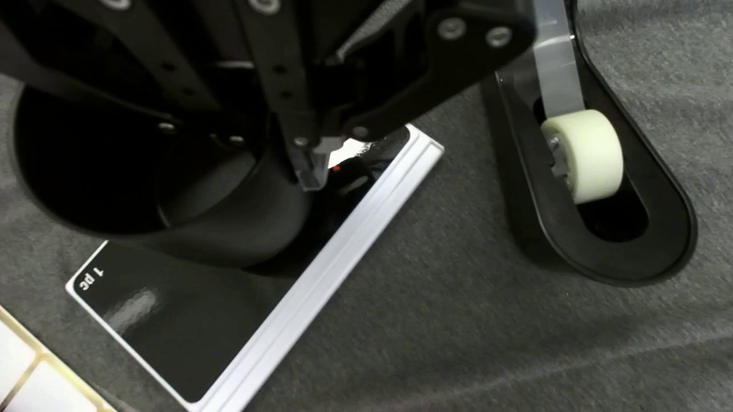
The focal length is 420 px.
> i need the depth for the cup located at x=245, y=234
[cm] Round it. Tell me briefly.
18 cm from the camera.
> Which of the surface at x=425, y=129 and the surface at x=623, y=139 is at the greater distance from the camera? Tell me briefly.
Probably the surface at x=425, y=129.
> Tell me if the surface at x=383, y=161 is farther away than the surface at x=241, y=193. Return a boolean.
True
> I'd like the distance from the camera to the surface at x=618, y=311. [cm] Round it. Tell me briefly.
About 22 cm.
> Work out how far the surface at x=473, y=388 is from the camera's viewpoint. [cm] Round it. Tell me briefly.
The depth is 22 cm.
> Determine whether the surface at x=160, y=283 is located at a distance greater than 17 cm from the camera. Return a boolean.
True
